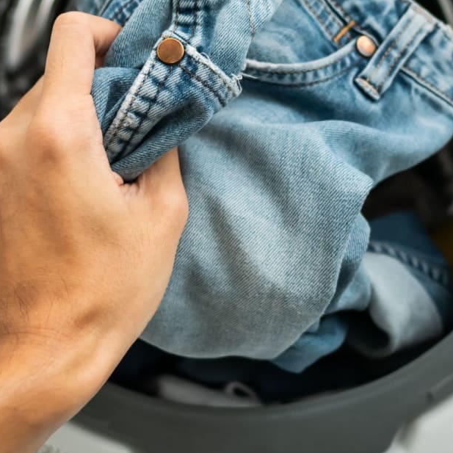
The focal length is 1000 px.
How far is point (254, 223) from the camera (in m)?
0.48
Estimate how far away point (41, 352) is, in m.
0.42
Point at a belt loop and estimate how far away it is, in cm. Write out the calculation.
Position in the image: (394, 51)
Edge pixels: (364, 92), (423, 12)
Size in the image = √((423 - 364)² + (92 - 12)²) = 99 px
Physical size ≈ 5.3 cm
Depth = focal length × physical size / size in the image = 1000 × 5.3 / 99 = 53.5 cm
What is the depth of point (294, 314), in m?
0.48
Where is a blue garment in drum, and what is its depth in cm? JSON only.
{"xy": [277, 123], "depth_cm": 50.5}
